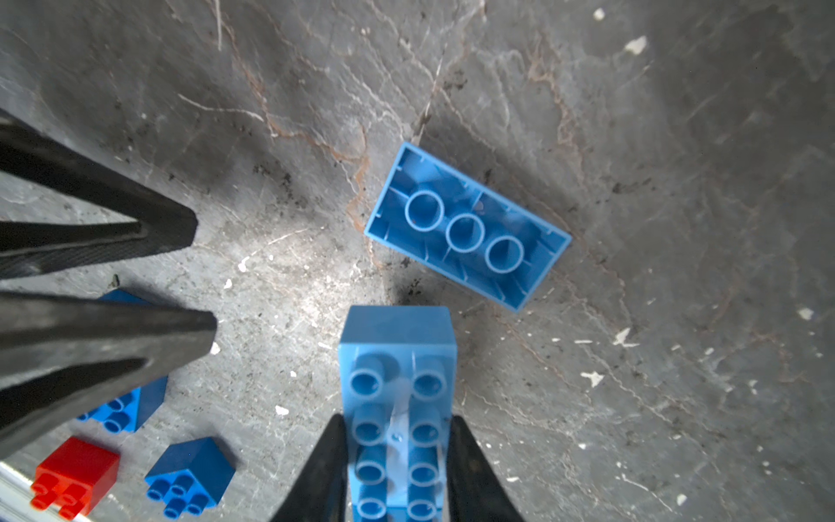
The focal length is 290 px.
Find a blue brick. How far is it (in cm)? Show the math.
Location: (439, 216)
Opposite edges: (384, 187), (547, 271)
Apparent size = sqrt((547 - 384)^2 + (271 - 187)^2) = 183 px
True size: about 6.3 cm
Depth = focal length * true size / apparent size = 290 * 6.3 / 183 = 10.0 cm
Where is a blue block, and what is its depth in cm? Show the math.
Location: (398, 350)
Opposite edges: (344, 413), (451, 414)
Apparent size = sqrt((451 - 344)^2 + (414 - 413)^2) = 107 px
True size: about 3.2 cm
Depth = focal length * true size / apparent size = 290 * 3.2 / 107 = 8.7 cm
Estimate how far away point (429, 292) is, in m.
0.13
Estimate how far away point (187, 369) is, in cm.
15.9
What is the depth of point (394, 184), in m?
0.10
